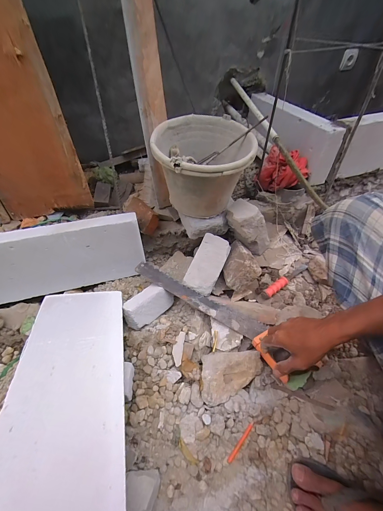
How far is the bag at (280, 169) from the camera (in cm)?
91.3
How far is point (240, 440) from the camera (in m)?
0.498
